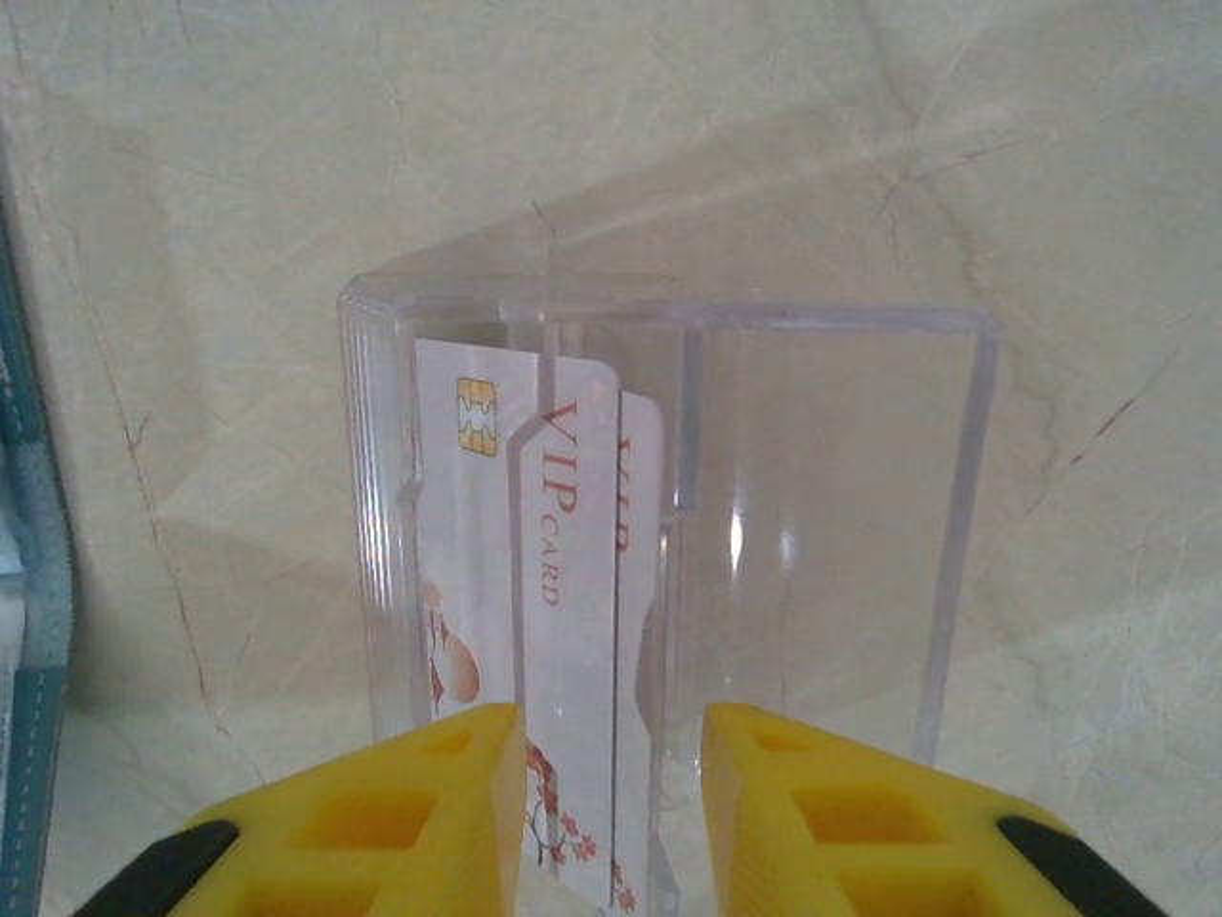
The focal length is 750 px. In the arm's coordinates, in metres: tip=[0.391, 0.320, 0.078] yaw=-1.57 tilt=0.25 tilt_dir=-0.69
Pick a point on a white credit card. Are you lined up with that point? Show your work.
White credit card: at (638, 526)
Spot straight below the gripper: (598, 686)
Error right in the picture ~ 0.006 m
Error up in the picture ~ 0.024 m
Picture right, in the arm's axes = (cos(yaw), sin(yaw)) = (cos(-1.57), sin(-1.57)) = (0.001, -1.000)
Picture up, in the arm's axes = (-sin(yaw), cos(yaw)) = (1.000, 0.001)
Move = error right * picture right + error up * picture up = 0.006 * (0.001, -1.000) + 0.024 * (1.000, 0.001) = (0.024, -0.006) m
Target = tip + move = (0.391, 0.320) + (0.024, -0.006) = (0.415, 0.314) m
Distance to move = sqrt(0.024**2 + (-0.006)**2) = 0.025 m
Lined up (within 0.02 m)? 0.025 >= 0.02, so no
